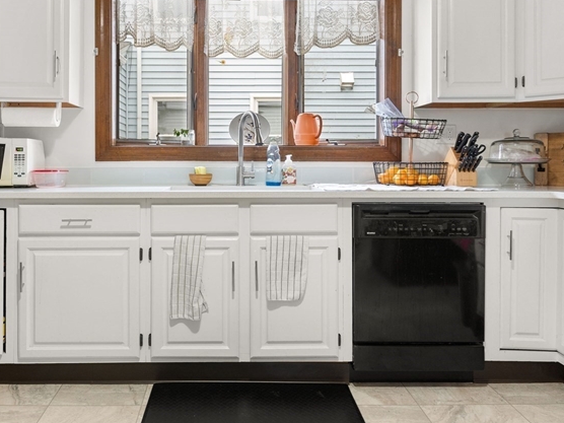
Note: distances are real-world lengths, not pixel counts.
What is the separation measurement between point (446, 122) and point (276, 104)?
0.98 m

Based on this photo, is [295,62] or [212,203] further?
[295,62]

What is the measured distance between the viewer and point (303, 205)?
8.24 feet

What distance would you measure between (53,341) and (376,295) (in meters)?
1.49

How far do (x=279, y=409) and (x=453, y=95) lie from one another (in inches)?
70.9

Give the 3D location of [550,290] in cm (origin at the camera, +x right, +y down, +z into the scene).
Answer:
(121, 35, 265)

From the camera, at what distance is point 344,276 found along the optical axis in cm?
255

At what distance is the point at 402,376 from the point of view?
2.66 metres

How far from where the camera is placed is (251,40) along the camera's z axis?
10.2ft

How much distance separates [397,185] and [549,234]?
75 cm

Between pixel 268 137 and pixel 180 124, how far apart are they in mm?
540

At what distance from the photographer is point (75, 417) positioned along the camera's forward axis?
7.21 ft

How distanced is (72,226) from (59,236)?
0.07m

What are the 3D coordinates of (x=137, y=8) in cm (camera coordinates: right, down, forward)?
(-85, -119, 303)

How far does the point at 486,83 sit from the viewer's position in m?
2.93

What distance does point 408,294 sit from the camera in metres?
2.57

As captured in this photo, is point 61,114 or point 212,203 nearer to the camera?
point 212,203

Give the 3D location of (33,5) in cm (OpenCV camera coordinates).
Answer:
(-126, -105, 258)

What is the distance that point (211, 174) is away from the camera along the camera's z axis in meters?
2.99

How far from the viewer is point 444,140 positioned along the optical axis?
10.6 ft

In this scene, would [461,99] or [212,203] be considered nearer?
[212,203]
